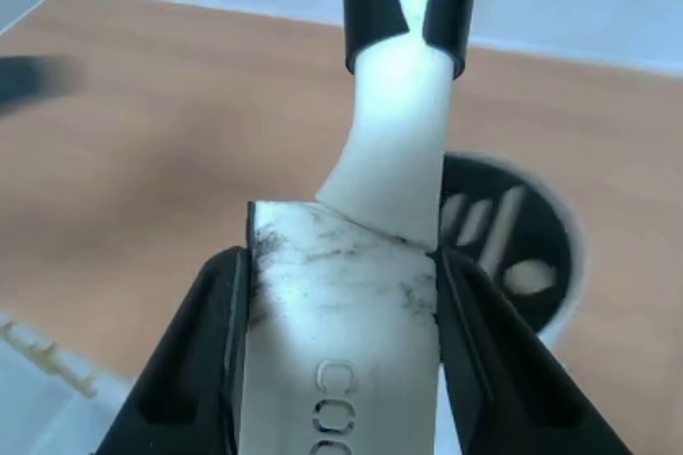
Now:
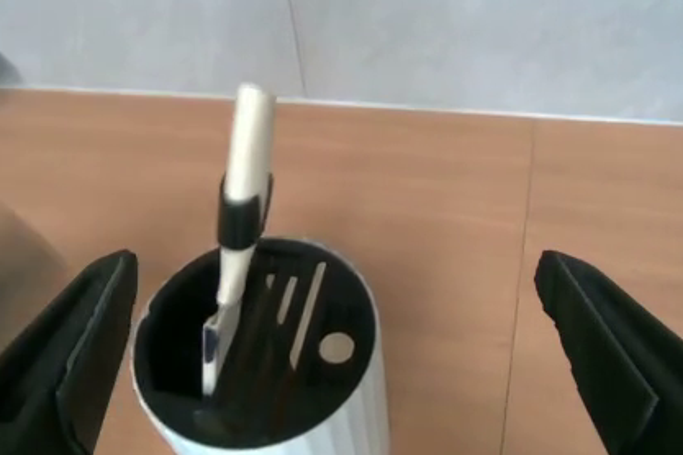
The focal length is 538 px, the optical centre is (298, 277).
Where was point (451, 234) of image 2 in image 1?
[623, 199]
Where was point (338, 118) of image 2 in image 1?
[502, 56]
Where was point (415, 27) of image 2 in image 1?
out of view
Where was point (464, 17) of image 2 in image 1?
out of view
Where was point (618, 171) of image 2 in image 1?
out of view
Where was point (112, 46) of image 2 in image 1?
out of view
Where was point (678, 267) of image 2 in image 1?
out of view
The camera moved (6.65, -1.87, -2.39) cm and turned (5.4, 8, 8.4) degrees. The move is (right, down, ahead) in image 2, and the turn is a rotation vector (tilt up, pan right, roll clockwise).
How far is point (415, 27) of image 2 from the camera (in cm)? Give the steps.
Same point in image 1: out of view, so can't triangulate
Depth ≈ 62.1 cm
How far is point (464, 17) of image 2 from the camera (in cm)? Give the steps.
Same point in image 1: out of view, so can't triangulate
Depth ≈ 59.2 cm
